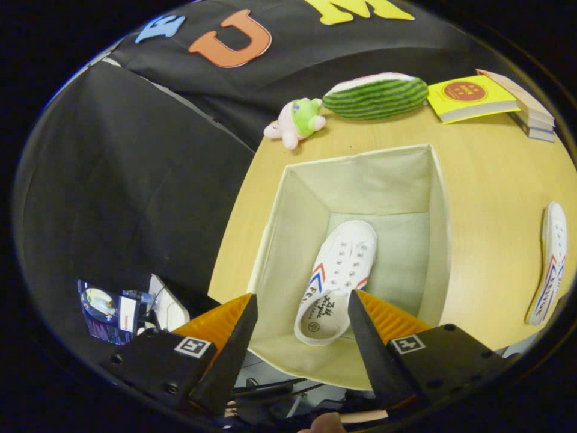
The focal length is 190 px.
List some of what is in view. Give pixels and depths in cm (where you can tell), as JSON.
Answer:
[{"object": "open box", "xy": [296, 198], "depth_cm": 26.9}, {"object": "plush toy", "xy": [296, 122], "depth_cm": 48.4}, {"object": "tabletop", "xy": [488, 180]}]

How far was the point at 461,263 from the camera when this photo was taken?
0.199 m

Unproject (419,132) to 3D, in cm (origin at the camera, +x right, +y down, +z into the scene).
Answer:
(31.4, -24.1, 34.7)

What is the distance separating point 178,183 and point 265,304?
0.861 m

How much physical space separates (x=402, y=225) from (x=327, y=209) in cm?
13.9

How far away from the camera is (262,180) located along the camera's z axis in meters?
0.592

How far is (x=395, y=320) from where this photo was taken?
0.090 m

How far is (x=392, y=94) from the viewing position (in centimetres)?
31.1

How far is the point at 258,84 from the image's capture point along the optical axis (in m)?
0.584

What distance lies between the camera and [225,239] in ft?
1.856

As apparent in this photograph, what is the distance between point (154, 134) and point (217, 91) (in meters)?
0.362

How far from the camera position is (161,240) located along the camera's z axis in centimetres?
84.8

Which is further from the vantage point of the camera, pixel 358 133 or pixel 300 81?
pixel 300 81

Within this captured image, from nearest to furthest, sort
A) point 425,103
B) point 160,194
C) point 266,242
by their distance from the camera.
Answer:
1. point 266,242
2. point 425,103
3. point 160,194

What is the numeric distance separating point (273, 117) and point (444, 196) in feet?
2.705

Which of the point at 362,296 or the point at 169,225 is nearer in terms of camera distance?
the point at 362,296

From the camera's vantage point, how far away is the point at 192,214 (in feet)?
3.040

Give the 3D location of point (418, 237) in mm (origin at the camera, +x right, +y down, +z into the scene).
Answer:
(206, 39, 256)
